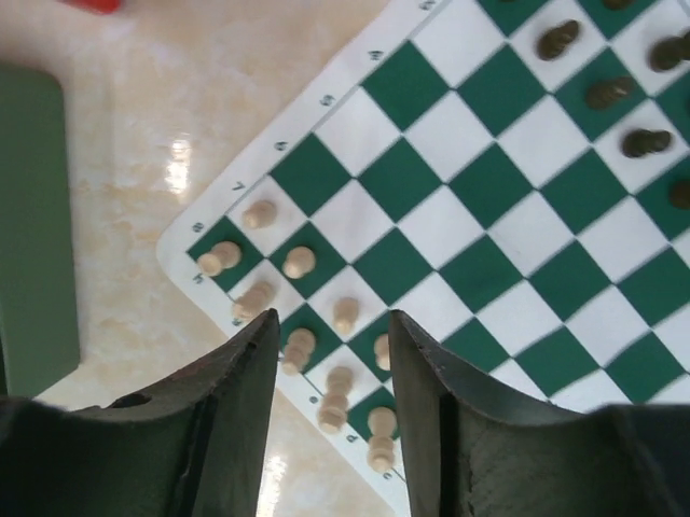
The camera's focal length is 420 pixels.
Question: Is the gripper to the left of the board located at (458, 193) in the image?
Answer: Yep.

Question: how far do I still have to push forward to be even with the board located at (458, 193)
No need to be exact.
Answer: Something like 0.11 metres.

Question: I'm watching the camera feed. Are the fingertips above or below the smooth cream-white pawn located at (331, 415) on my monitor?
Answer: In the photo, the fingertips are above the smooth cream-white pawn located at (331, 415).

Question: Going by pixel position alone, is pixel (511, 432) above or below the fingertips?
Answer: Pixel (511, 432) appears below the fingertips in the image.

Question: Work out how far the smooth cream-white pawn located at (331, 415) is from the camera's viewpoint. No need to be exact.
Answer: I'd say 0.24 metres.

